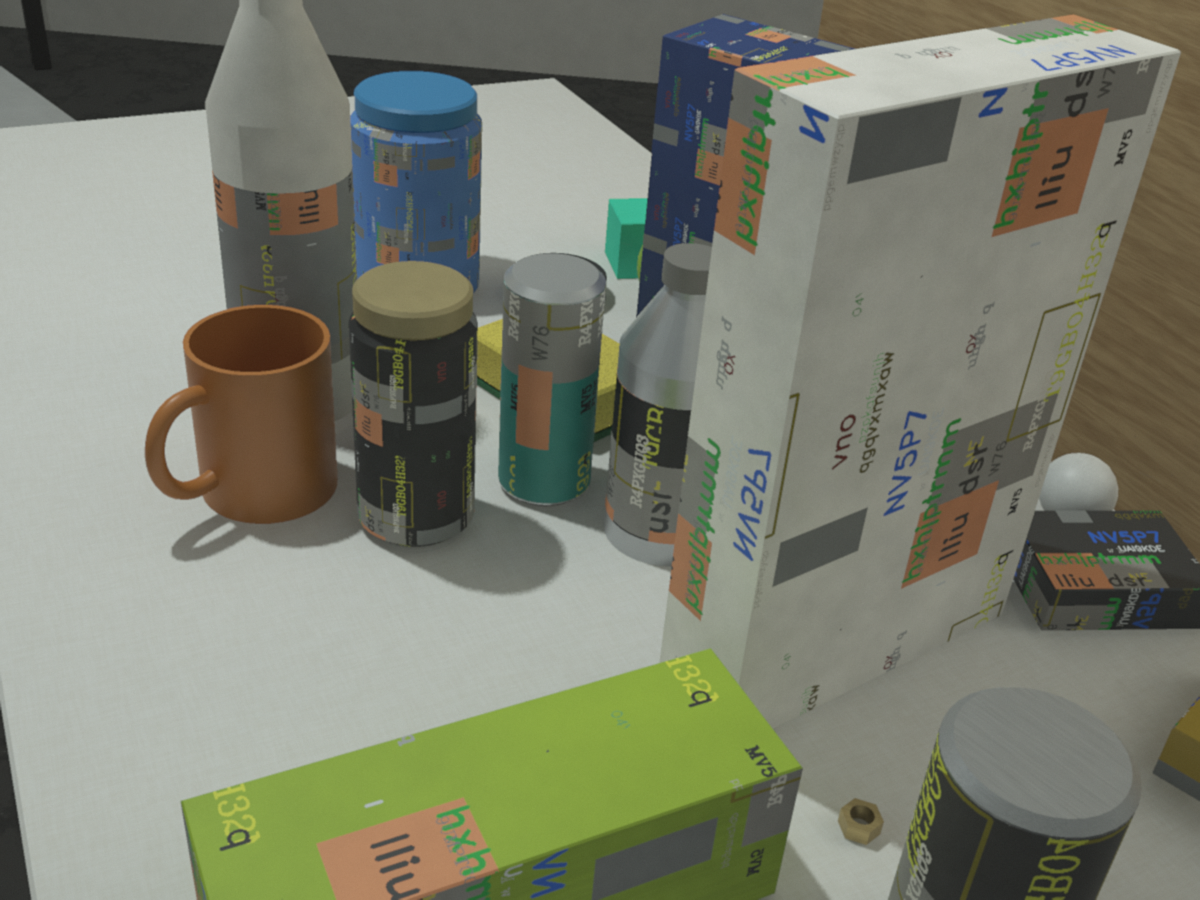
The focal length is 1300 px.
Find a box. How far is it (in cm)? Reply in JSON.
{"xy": [895, 340], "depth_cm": 49.9}
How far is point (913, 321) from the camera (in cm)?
50.0
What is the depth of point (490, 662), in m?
0.622
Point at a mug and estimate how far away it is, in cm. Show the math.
Position in the image: (254, 415)
Edges: (232, 308), (244, 522)
Span in the image = sqrt((244 - 232)^2 + (522 - 308)^2) = 214 px
Physical span ≈ 11.5 cm
Distance = focal length * physical span / span in the image = 1300 * 11.5 / 214 = 69.9 cm
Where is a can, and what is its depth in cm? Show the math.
Position in the image: (549, 377)
Edges: (537, 505), (557, 254)
Span in the image = sqrt((557 - 537)^2 + (505 - 254)^2) = 252 px
Physical span ≈ 13.9 cm
Distance = focal length * physical span / span in the image = 1300 * 13.9 / 252 = 71.7 cm
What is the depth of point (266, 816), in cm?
44.5
